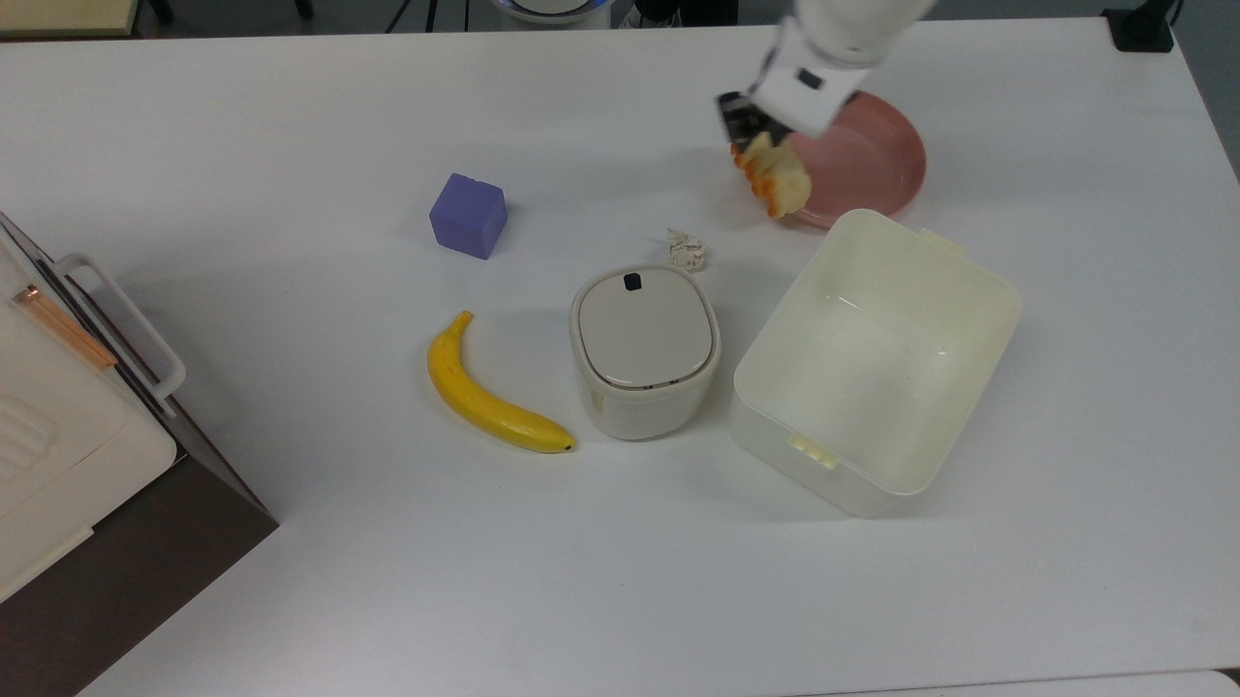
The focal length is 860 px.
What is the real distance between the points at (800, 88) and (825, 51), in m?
0.03
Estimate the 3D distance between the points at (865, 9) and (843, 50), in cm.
5.1
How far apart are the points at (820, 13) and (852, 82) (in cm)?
6.1
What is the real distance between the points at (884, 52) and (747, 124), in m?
0.19
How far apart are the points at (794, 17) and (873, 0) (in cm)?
8.8
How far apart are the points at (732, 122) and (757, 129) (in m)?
0.04
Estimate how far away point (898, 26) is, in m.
0.62
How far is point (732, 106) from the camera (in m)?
0.78
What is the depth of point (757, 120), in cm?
81.9
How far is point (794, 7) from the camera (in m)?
0.67
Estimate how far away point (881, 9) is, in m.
0.60
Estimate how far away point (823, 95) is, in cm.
67.1
